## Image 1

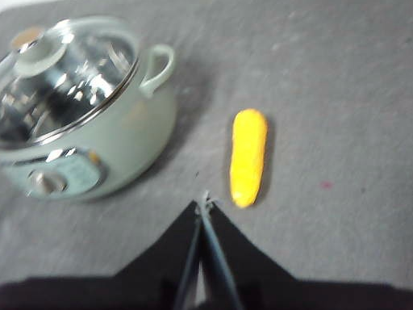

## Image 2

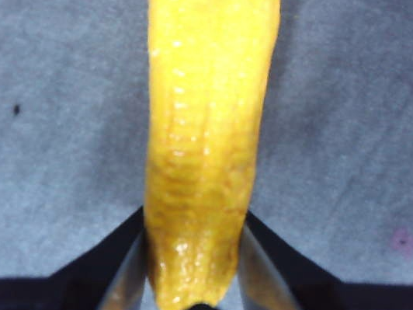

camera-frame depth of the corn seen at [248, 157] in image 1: 0.42 metres
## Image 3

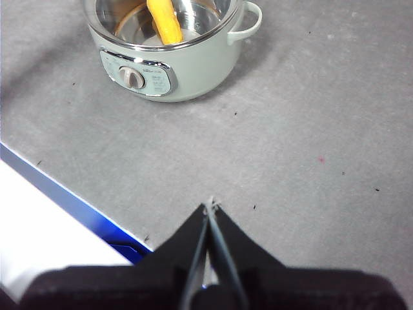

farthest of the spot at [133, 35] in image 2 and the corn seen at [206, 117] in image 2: the spot at [133, 35] in image 2
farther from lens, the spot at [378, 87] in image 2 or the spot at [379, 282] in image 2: the spot at [378, 87] in image 2
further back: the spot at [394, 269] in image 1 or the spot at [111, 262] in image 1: the spot at [111, 262] in image 1
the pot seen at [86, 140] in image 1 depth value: 0.40 metres
